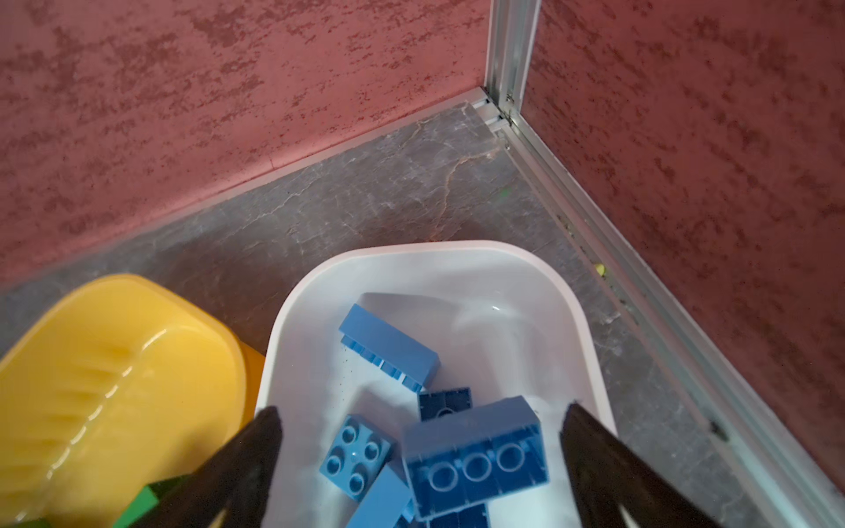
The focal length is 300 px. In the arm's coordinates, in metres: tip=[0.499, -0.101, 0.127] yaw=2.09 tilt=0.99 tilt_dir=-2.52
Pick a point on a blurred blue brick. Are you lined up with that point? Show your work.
Blurred blue brick: pixel (475, 452)
Spot straight below the gripper: (429, 428)
Error right in the picture ≈ 0.019 m
Error up in the picture ≈ -0.009 m
Picture right, in the arm's axes = (cos(yaw), sin(yaw)) = (cos(2.09), sin(2.09)) = (-0.496, 0.868)
Picture up, in the arm's axes = (-sin(yaw), cos(yaw)) = (-0.868, -0.496)
Move = error right × picture right + error up × picture up = 0.019 × (-0.496, 0.868) + (-0.009) × (-0.868, -0.496) = (-0.002, 0.021) m
Goal = tip + move = (0.499, -0.101) + (-0.002, 0.021) = (0.497, -0.080) m
Distance to move = √((-0.002)² + 0.021²) = 0.021 m
Lined up (within 0.02 m)? 0.021 ≥ 0.02, so no
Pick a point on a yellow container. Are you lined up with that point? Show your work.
Yellow container: pixel (115, 357)
Spot straight below the gripper: (429, 428)
Error right in the picture ≈ -0.240 m
Error up in the picture ≈ 0.047 m
Picture right, in the arm's axes = (cos(yaw), sin(yaw)) = (cos(2.09), sin(2.09)) = (-0.496, 0.868)
Picture up, in the arm's axes = (-sin(yaw), cos(yaw)) = (-0.868, -0.496)
Move = error right × picture right + error up × picture up = -0.240 × (-0.496, 0.868) + 0.047 × (-0.868, -0.496) = (0.078, -0.232) m
Goal = tip + move = (0.499, -0.101) + (0.078, -0.232) = (0.577, -0.333) m
Distance to move = √(0.078² + (-0.232)²) = 0.245 m
Lined up (within 0.02 m)? 0.245 ≥ 0.02, so no
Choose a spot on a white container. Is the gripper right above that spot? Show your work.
White container: pixel (412, 249)
Spot straight below the gripper: (429, 428)
Error right in the picture ≈ -0.007 m
Error up in the picture ≈ 0.086 m
Picture right, in the arm's axes = (cos(yaw), sin(yaw)) = (cos(2.09), sin(2.09)) = (-0.496, 0.868)
Picture up, in the arm's axes = (-sin(yaw), cos(yaw)) = (-0.868, -0.496)
Move = error right × picture right + error up × picture up = -0.007 × (-0.496, 0.868) + 0.086 × (-0.868, -0.496) = (-0.071, -0.049) m
Goal = tip + move = (0.499, -0.101) + (-0.071, -0.049) = (0.428, -0.150) m
Distance to move = √((-0.071)² + (-0.049)²) = 0.086 m
Lined up (within 0.02 m)? 0.086 ≥ 0.02, so no
